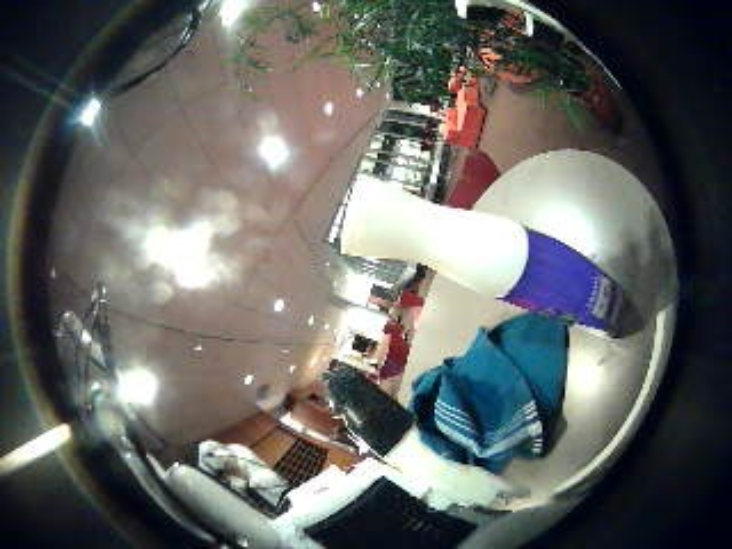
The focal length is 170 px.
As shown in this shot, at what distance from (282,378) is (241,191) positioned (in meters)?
4.908

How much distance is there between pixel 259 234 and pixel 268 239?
0.758ft

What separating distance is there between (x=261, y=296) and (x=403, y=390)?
306.1 centimetres

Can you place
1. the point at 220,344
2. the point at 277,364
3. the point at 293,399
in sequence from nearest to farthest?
1. the point at 220,344
2. the point at 277,364
3. the point at 293,399

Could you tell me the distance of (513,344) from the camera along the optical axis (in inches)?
7.53

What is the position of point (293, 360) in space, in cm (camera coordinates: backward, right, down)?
(-474.4, -216.7, 277.2)

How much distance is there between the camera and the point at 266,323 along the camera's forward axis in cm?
322.1

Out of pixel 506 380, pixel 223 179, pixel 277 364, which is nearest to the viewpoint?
pixel 506 380

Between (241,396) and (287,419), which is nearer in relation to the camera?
(241,396)

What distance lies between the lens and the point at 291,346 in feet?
14.572

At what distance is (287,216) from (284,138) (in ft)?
4.455

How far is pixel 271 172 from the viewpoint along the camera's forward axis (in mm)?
2250

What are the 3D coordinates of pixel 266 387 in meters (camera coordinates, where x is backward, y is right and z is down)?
(-3.578, -2.548, 3.060)

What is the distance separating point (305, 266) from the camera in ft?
13.296

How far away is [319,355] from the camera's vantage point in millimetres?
5948

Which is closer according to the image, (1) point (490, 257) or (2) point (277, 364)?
(1) point (490, 257)

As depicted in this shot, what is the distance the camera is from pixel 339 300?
6303 mm

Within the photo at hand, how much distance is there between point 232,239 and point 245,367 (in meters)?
2.613

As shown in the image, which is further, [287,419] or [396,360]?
[287,419]

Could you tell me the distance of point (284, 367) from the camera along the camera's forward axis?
4295 mm

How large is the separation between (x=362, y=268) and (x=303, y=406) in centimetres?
509.4

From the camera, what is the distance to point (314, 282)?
4690 mm

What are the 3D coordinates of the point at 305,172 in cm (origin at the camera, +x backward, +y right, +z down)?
(-298.7, -114.3, -188.6)
